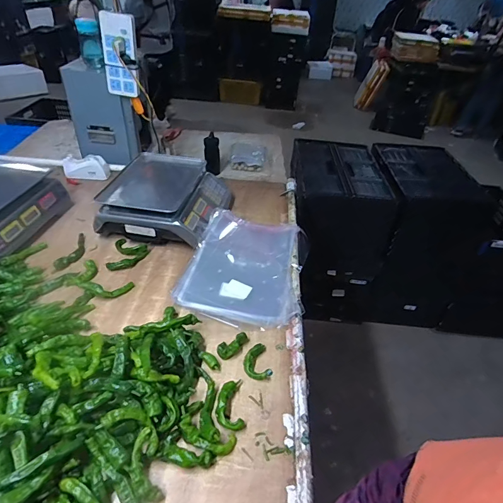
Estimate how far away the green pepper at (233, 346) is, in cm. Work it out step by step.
Opposite edges: (218, 355), (247, 337)
Real size ≈ 7.7 cm
Size in the image = √((247 − 218)² + (355 − 337)²) = 34 px
Focal length ≈ 360 px
Depth = focal length × real size ÷ size in the image = 360 × 7.7 ÷ 34 = 81.5 cm
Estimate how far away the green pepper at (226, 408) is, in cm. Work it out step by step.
Opposite edges: (228, 381), (235, 432)
Real size ≈ 9.7 cm
Size in the image = √((235 − 228)² + (432 − 381)²) = 51 px
Depth = focal length × real size ÷ size in the image = 360 × 9.7 ÷ 51 = 68.5 cm
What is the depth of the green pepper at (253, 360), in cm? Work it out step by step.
Opposite edges: (258, 343), (258, 380)
Real size ≈ 7.9 cm
Size in the image = 380 − 343 = 37 px
Depth = focal length × real size ÷ size in the image = 360 × 7.9 ÷ 37 = 76.9 cm
